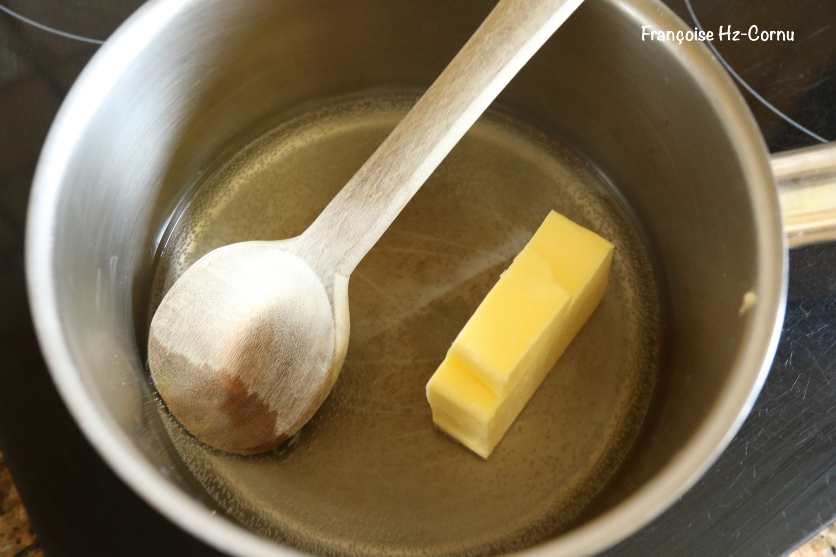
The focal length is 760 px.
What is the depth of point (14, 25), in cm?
25.0
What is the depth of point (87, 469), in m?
0.21
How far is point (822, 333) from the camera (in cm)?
22.4
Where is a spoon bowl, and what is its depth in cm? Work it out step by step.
Pixel: (248, 346)
Endpoints: (205, 441), (293, 242)
Apparent span = √((293 - 205)² + (441 - 242)²) = 218 px
Real span ≈ 6.3 cm
Distance from the camera = focal length × real span / apparent span = 760 × 6.3 / 218 = 22.0 cm
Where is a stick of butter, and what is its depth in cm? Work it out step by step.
Pixel: (518, 332)
Endpoints: (450, 434), (589, 230)
Apparent span = √((589 - 450)² + (434 - 230)²) = 247 px
Real span ≈ 7.0 cm
Distance from the camera = focal length × real span / apparent span = 760 × 7.0 / 247 = 21.5 cm
